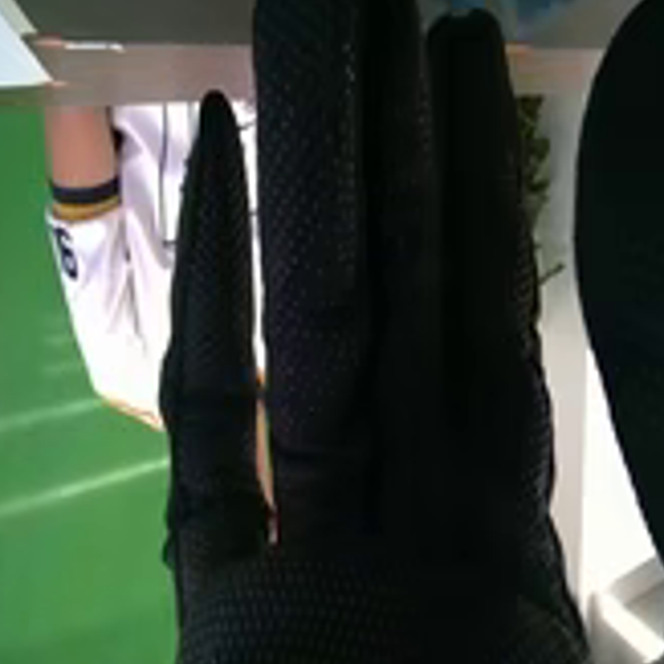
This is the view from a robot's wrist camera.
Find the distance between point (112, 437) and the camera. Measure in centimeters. The depth is 112.2 centimeters.
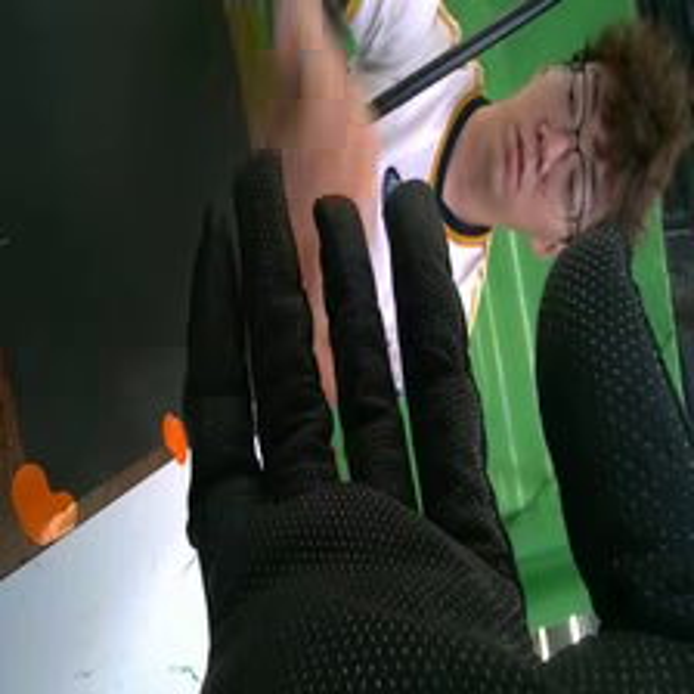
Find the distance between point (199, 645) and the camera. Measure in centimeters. The depth is 21.9 centimeters.
